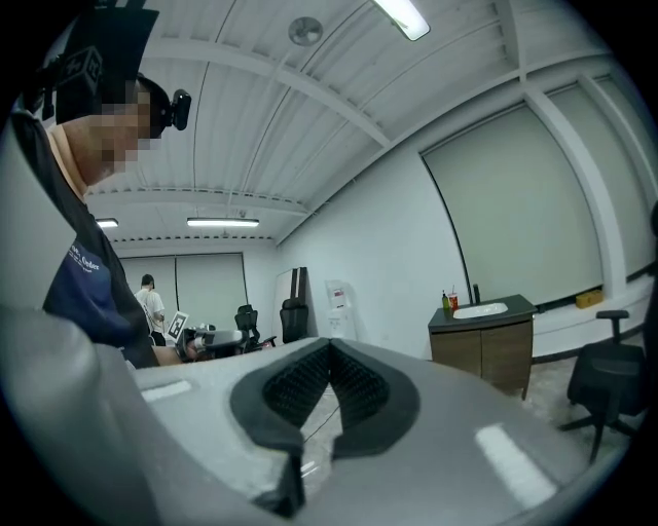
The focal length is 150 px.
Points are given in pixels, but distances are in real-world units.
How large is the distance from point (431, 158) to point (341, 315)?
2366 mm

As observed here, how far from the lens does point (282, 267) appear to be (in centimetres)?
427.0

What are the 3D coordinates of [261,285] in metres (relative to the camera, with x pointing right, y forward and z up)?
(-1.829, 3.886, -0.608)

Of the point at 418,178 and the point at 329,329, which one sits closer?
the point at 418,178

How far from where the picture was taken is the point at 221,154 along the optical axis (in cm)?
133.4

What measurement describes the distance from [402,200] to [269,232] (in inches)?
129.89

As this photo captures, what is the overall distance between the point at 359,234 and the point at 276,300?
2728 mm

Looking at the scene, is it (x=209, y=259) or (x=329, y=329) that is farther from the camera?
(x=209, y=259)

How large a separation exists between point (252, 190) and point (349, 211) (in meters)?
1.537

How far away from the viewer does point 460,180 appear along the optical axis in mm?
1243

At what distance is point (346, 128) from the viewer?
4.668 feet

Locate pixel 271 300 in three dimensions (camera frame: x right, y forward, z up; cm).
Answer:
(-157.1, 394.0, -102.8)

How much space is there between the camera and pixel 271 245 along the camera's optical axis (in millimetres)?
4308

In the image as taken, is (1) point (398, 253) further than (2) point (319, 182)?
No

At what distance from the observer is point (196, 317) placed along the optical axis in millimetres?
2817

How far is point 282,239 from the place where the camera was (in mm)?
3954

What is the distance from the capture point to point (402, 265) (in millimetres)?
1717
